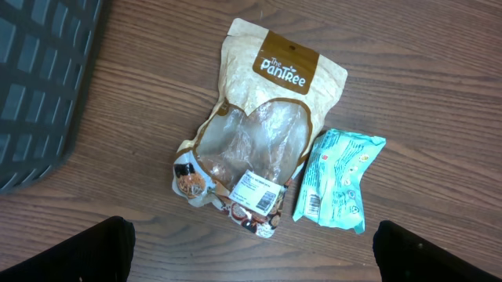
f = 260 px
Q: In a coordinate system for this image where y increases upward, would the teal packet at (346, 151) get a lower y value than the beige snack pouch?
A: yes
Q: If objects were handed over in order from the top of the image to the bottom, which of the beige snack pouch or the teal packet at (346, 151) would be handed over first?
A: the beige snack pouch
